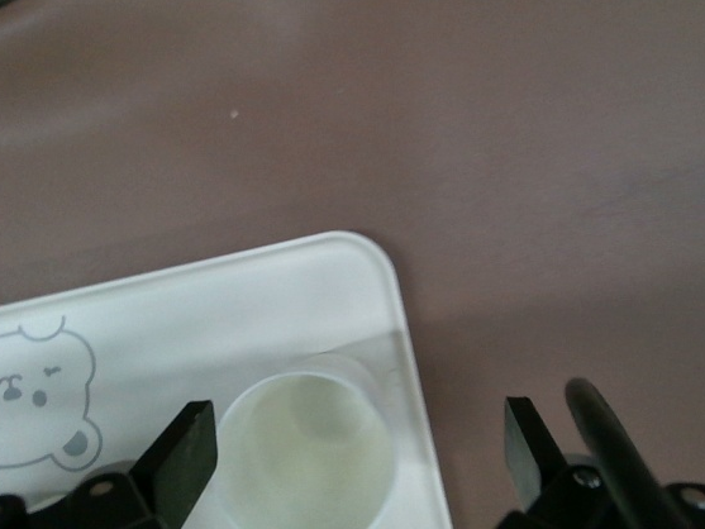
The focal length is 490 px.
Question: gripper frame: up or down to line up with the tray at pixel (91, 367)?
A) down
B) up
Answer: A) down

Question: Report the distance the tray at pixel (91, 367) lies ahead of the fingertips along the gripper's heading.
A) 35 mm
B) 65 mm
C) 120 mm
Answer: C) 120 mm

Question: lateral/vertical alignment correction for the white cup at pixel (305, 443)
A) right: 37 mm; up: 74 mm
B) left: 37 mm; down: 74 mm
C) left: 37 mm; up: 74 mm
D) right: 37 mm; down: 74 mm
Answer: B) left: 37 mm; down: 74 mm

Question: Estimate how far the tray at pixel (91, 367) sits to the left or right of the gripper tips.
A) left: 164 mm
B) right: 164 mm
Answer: A) left: 164 mm

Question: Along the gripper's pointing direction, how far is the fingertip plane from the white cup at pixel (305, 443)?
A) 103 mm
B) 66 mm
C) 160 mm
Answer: A) 103 mm

